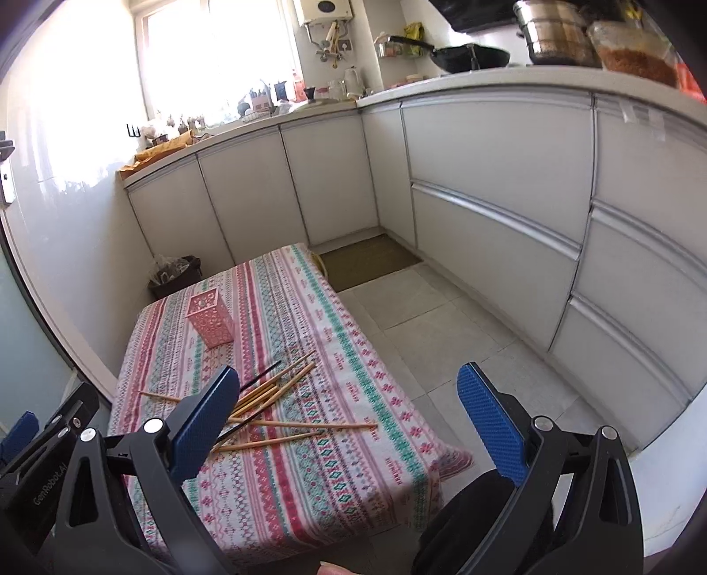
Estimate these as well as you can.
How far is it from point x=244, y=213 over to the tiled floor @ x=442, y=336 (inches)? -> 40.6 in.
How much distance lies between point x=368, y=81 and point x=496, y=414, point to point (inches)? -> 74.9 in.
In this picture, how far from the camera is point x=368, y=81 (inches)? -> 53.6 in.
